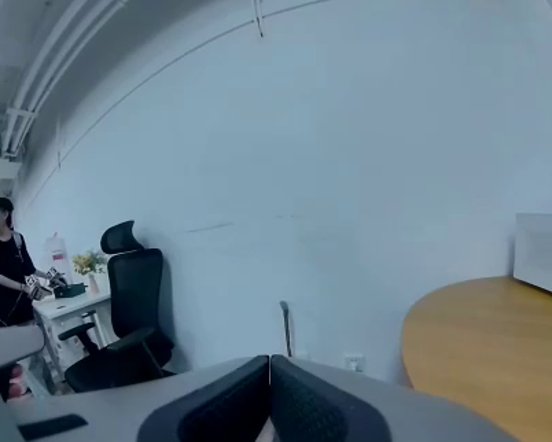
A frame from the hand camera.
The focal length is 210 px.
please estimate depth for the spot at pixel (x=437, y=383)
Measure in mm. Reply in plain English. The depth of the spot at pixel (x=437, y=383) is 236 mm.
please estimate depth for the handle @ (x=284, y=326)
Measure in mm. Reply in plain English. The depth of the handle @ (x=284, y=326) is 840 mm.
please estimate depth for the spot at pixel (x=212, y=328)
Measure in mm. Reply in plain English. The depth of the spot at pixel (x=212, y=328) is 959 mm.
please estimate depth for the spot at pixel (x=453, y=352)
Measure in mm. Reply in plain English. The depth of the spot at pixel (x=453, y=352) is 297 mm.
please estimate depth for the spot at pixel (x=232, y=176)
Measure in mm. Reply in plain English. The depth of the spot at pixel (x=232, y=176) is 907 mm.
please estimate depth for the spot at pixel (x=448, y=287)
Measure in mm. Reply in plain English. The depth of the spot at pixel (x=448, y=287) is 619 mm.
